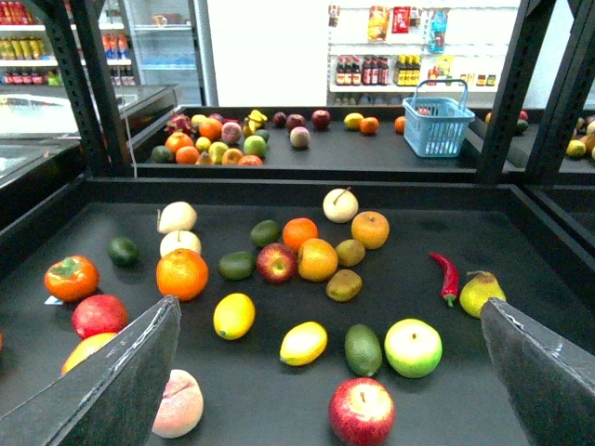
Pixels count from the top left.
> Please estimate the fingertips' distance from the red apple at [361, 412]. Roughly is fine. Reply in plain English.
42cm, roughly.
